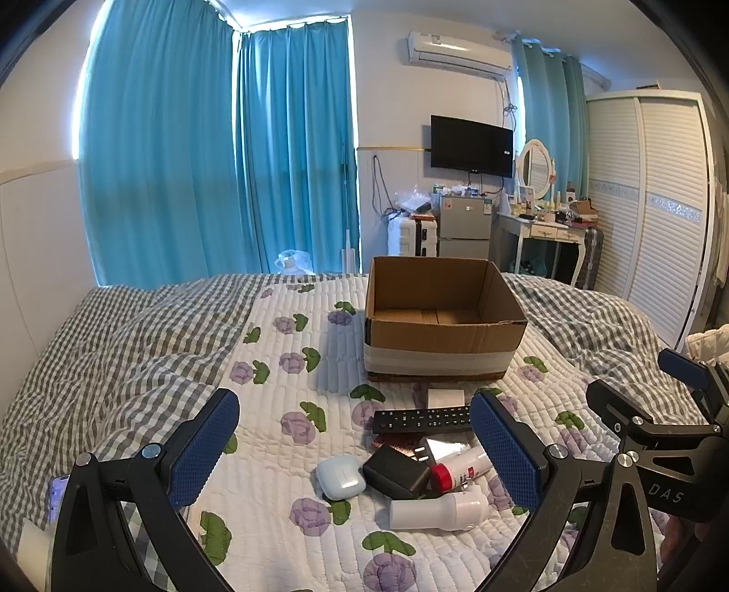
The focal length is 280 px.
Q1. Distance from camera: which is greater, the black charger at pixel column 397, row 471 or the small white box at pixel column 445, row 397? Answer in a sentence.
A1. My answer is the small white box.

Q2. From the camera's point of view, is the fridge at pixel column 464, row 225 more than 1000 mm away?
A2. Yes.

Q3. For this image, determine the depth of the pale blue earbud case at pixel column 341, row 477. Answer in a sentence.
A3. Its depth is about 263 mm.

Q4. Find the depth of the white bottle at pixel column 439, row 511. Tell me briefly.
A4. 213 mm, roughly.

